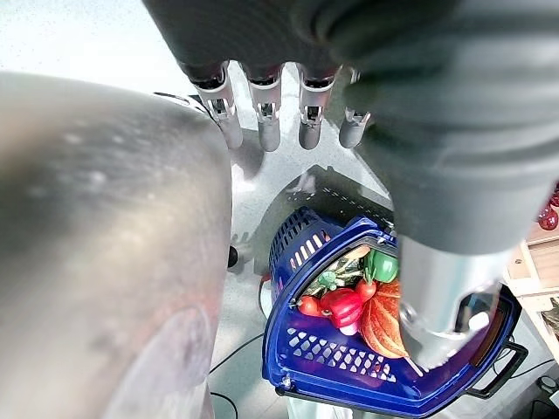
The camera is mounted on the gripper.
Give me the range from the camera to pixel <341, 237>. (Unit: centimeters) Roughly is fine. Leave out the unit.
39
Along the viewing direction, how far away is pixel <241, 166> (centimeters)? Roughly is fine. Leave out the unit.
67
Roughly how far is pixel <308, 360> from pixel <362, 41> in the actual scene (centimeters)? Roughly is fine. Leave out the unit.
55
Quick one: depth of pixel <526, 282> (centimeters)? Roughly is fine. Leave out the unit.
35
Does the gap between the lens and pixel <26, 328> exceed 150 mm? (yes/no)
No
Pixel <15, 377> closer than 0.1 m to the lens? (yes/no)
Yes
